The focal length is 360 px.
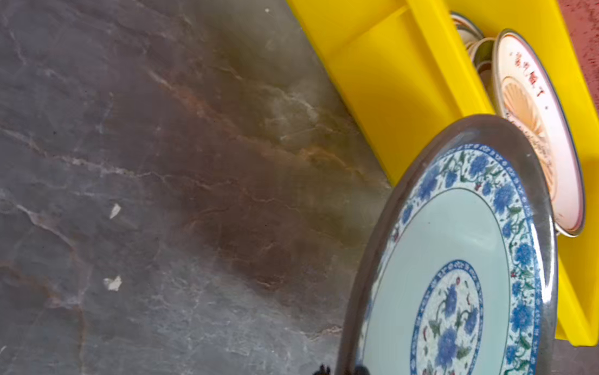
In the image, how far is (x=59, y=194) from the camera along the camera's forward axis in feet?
0.536

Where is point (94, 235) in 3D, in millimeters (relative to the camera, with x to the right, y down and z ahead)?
(-86, 19, 168)

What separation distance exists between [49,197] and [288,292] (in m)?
0.123

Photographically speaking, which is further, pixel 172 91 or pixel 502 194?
pixel 172 91

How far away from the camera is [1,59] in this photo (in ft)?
0.525

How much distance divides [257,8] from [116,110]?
0.111m

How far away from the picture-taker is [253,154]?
0.721ft

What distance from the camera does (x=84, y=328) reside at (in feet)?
0.527

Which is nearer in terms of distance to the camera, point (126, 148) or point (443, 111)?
point (126, 148)

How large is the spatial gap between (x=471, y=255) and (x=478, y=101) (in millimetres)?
85

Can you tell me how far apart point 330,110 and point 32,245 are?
0.592ft

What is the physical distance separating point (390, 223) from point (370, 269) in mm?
12

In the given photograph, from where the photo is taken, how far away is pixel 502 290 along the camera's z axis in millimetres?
166

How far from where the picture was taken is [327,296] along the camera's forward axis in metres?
0.233

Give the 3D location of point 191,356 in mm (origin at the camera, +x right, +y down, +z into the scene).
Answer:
(-50, 75, 182)

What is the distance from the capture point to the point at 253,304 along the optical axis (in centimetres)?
20.4

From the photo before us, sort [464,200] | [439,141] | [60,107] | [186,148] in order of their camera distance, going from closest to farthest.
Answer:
[439,141], [464,200], [60,107], [186,148]

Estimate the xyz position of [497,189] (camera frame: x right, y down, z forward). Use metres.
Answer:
(0.089, 0.001, 0.155)

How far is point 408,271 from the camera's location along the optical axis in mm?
120

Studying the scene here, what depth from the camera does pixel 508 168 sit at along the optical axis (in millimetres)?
154

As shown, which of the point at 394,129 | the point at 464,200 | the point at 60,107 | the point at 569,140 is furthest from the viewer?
the point at 569,140

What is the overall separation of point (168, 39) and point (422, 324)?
17.9 cm

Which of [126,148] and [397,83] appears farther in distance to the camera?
[397,83]
